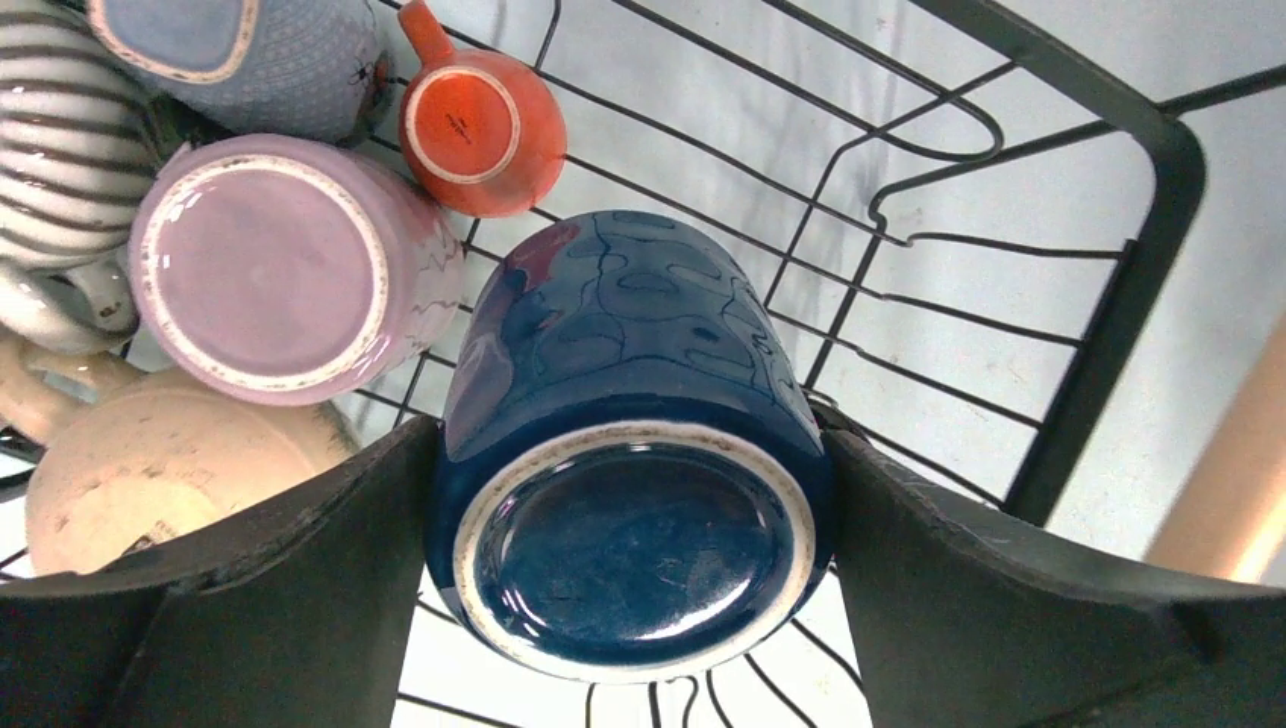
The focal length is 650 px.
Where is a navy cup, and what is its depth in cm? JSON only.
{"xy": [622, 334], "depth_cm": 12.2}
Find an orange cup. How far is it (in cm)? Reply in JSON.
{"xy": [478, 129], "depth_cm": 22.3}
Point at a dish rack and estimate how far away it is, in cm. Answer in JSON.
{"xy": [1122, 304], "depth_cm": 18.3}
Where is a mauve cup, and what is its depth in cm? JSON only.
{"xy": [273, 266], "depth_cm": 19.6}
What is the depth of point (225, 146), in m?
0.19
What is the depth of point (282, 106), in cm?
20.5
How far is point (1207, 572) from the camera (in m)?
0.14
